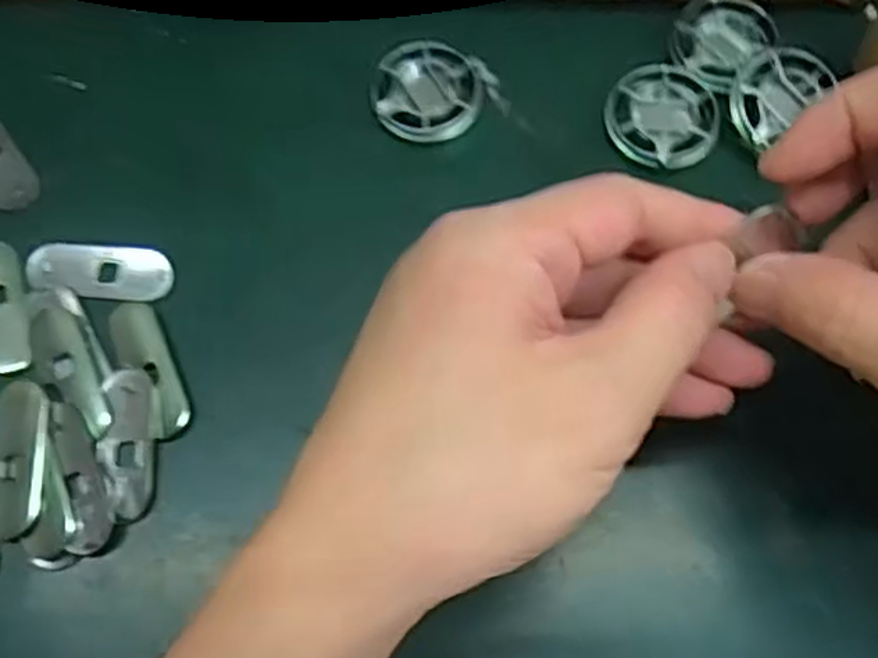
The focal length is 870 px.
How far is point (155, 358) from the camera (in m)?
0.291
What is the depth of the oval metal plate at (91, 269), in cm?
30.7
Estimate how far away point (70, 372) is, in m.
0.291
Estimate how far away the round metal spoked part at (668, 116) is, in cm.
31.6
